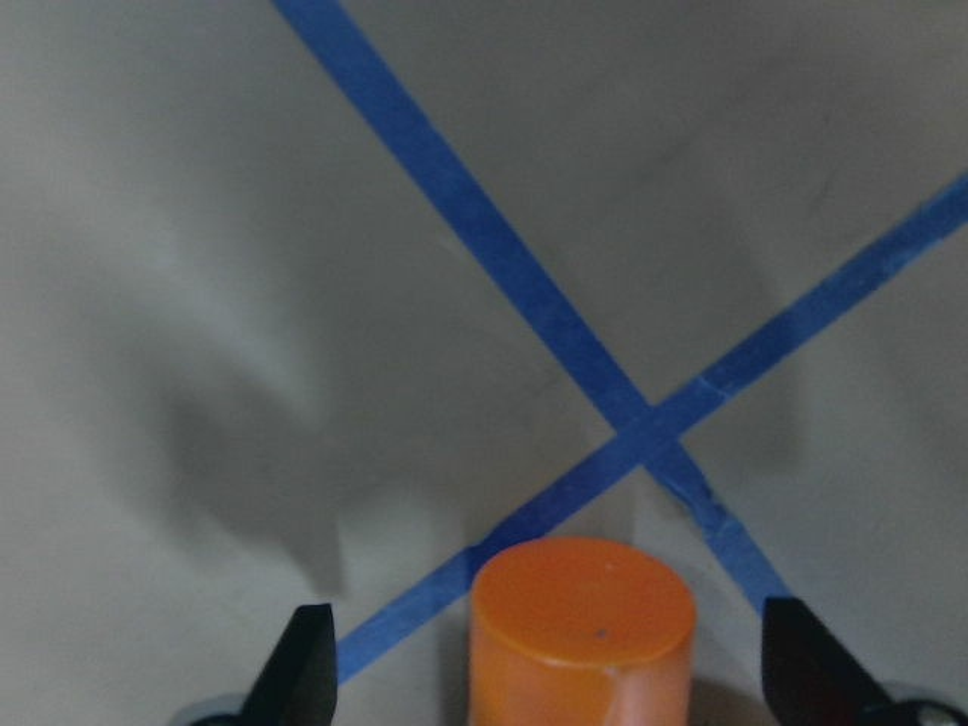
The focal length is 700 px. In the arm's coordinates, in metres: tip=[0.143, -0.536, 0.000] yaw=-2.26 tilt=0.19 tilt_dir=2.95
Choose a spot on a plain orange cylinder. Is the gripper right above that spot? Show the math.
Plain orange cylinder: at (583, 623)
Going straight down, the gripper lands at: (542, 616)
Error right in the picture ≈ 0.006 m
Error up in the picture ≈ 0.011 m
Picture right, in the arm's axes = (cos(yaw), sin(yaw)) = (cos(-2.26), sin(-2.26)) = (-0.636, -0.772)
Picture up, in the arm's axes = (-sin(yaw), cos(yaw)) = (0.772, -0.636)
Move = error right * picture right + error up * picture up = 0.006 * (-0.636, -0.772) + 0.011 * (0.772, -0.636) = (0.005, -0.012) m
New position = tip + move = (0.143, -0.536) + (0.005, -0.012) = (0.148, -0.548) m
Length of the move = sqrt(0.005^2 + (-0.012)^2) = 0.013 m
Lined up (within 0.02 m)? 0.013 < 0.02, so yes
